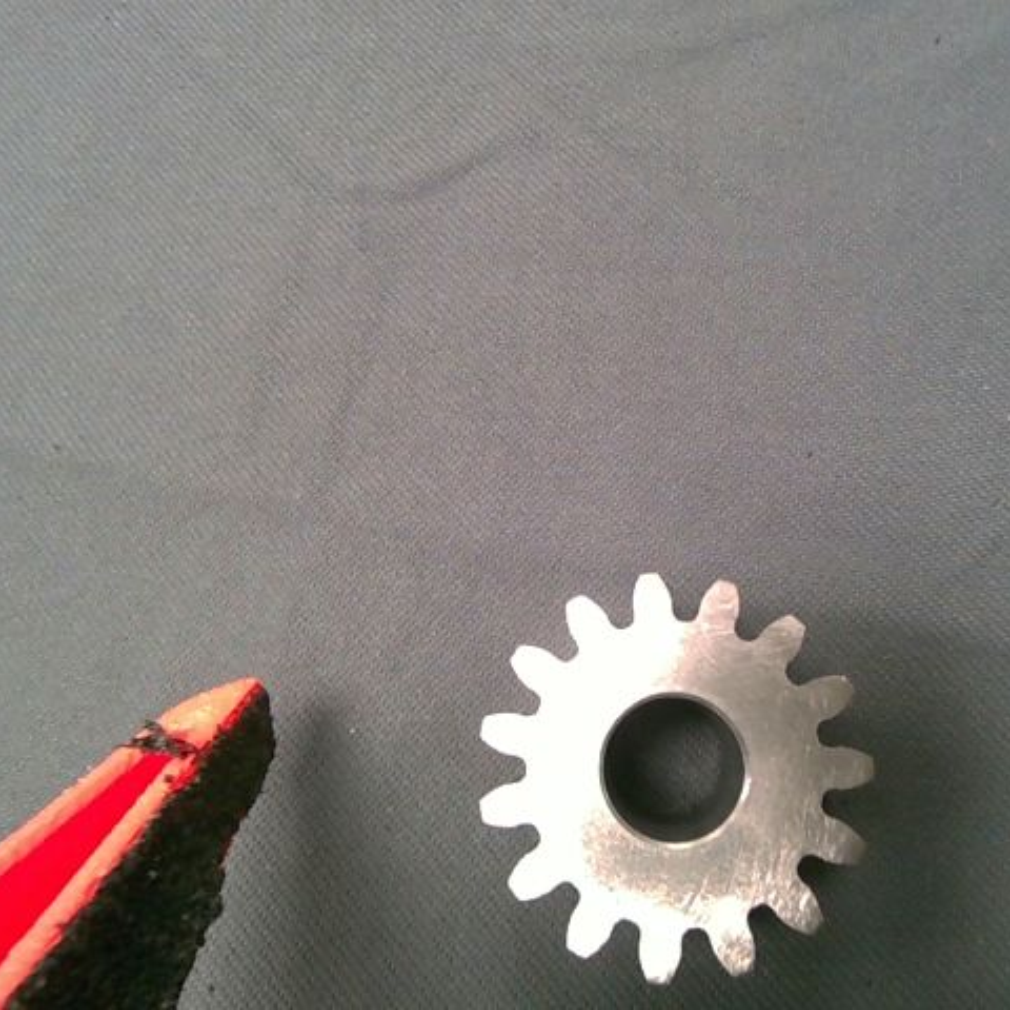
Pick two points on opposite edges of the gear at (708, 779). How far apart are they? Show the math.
Actual size: about 3.8 cm
Edge pixels: (525, 775), (862, 784)
Size in pixels = sqrt((862 - 525)^2 + (784 - 775)^2) = 337 px
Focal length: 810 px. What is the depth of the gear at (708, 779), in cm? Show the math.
Distance from the camera = focal length * actual size / size in pixels = 810 * 3.8 / 337 = 9.1 cm
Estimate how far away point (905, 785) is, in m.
0.107
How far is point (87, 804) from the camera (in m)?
0.069
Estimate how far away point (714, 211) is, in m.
0.126
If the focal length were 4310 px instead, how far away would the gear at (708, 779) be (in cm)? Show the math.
Distance from the camera = focal length * actual size / size in pixels = 4310 * 3.8 / 337 = 48.6 cm
